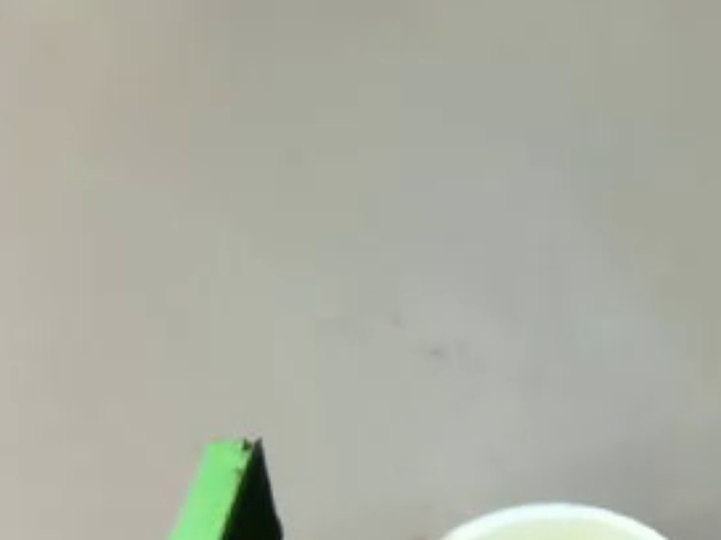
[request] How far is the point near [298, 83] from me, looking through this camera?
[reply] 47.0 centimetres
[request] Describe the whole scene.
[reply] A plain greyish-beige surface with a few faint marks fills most of the view. At the bottom edge, a bright green and black piece pokes in on the left, and the curved rim of a whitish object shows on the right.
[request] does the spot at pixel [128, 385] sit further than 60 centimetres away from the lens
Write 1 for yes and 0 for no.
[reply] 0
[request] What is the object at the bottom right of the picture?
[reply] It is a rounded white object with a pale rim, possibly a cup or bowl, cut off by the bottom edge.
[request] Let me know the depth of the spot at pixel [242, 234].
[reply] 45.1 centimetres
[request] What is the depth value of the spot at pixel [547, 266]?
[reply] 42.5 centimetres
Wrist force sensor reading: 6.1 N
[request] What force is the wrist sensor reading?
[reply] The wrist force sensor reads 6.1 N.
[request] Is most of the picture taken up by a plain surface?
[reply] Yes, a plain surface fills most of the picture.
